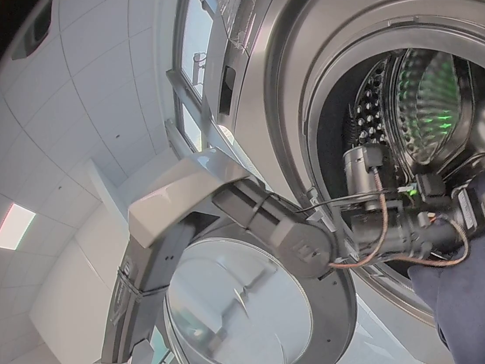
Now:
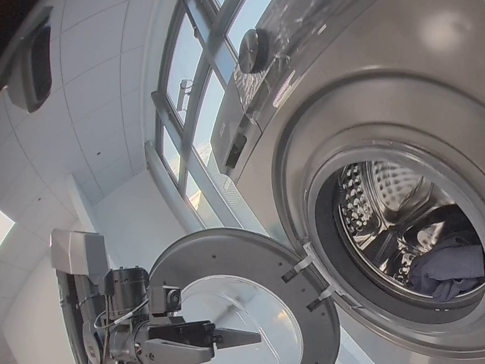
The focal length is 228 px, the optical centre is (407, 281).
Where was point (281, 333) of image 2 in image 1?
[286, 305]
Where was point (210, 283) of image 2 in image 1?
[206, 247]
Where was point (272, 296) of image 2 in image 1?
[273, 261]
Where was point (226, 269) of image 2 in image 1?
[219, 229]
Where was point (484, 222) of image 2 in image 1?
out of view
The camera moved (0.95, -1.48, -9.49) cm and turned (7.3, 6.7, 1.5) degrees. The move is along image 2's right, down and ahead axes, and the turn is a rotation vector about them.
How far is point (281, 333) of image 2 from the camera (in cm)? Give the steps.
In image 1: (286, 305)
Lens distortion: too large to triangulate
Estimated depth ≈ 41.9 cm
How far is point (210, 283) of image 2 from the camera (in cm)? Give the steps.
In image 1: (206, 247)
Lens distortion: too large to triangulate
Estimated depth ≈ 34.7 cm
